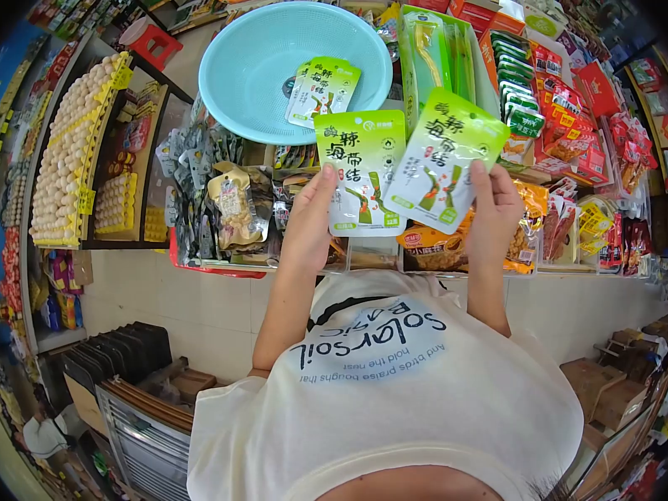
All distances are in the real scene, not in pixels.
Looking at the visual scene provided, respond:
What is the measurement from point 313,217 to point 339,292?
0.226 m

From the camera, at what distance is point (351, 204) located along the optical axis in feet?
1.010

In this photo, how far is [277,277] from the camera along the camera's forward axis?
0.308 metres

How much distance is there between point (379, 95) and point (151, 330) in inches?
81.39

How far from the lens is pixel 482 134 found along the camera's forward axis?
224 millimetres

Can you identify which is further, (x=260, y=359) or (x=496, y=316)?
(x=260, y=359)

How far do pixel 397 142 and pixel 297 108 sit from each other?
0.264m

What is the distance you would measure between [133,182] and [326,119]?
4.408ft

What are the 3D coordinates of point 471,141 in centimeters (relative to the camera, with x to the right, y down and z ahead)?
(14.9, -11.9, 23.3)

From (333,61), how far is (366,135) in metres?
0.291

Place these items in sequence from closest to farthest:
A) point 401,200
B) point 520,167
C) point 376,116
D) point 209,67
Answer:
point 376,116, point 401,200, point 209,67, point 520,167

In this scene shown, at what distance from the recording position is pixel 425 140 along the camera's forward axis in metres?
0.247

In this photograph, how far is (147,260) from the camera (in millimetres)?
1653

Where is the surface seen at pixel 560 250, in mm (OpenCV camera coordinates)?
(604, -7, 489)

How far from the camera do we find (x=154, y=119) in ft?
3.427

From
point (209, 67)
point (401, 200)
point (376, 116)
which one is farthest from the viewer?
point (209, 67)

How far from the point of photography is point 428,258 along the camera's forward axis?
43.7 centimetres

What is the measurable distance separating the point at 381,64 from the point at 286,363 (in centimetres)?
48.6

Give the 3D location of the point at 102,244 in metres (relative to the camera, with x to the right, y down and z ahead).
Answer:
(-1.410, -0.054, 1.091)

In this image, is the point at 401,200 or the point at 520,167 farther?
the point at 520,167

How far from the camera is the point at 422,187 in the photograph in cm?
27.2

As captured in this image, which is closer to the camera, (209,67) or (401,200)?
(401,200)

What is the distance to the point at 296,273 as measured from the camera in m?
0.300
